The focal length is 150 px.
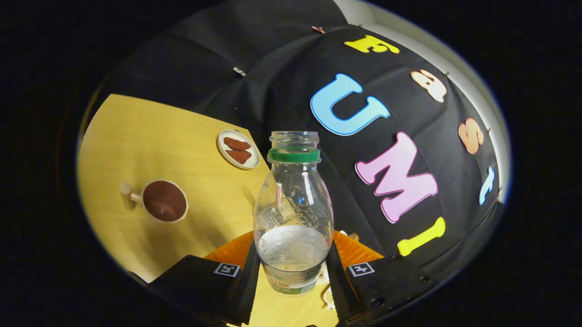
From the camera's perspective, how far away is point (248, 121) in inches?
33.08

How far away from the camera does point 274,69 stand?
0.757 m

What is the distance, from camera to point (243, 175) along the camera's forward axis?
0.541 m

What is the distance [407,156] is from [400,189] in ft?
0.505

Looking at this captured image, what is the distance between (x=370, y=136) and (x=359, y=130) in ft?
0.183

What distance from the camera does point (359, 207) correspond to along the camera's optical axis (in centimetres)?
54.4

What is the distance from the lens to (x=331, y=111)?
1.982 ft

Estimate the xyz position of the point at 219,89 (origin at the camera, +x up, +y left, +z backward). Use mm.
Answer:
(641, 526, -796)

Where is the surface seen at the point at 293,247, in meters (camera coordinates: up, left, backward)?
(-0.059, 0.001, -0.086)

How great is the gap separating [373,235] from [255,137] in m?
0.810

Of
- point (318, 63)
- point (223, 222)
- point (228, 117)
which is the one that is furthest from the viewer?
point (228, 117)

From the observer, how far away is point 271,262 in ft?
0.294

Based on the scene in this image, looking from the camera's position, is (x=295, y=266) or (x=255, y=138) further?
(x=255, y=138)

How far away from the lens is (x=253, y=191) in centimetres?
51.6

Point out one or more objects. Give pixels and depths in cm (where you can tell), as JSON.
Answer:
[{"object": "yellow wooden table", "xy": [131, 136]}, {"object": "orange ribbed coaster", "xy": [234, 251], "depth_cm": 9.1}, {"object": "small white plate", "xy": [238, 149], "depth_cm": 58.1}, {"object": "clear plastic bottle", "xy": [293, 208]}, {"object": "cup", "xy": [163, 200]}]

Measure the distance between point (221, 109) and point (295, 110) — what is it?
574mm

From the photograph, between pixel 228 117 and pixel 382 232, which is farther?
pixel 228 117

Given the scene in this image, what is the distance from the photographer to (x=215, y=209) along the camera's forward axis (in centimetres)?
33.5
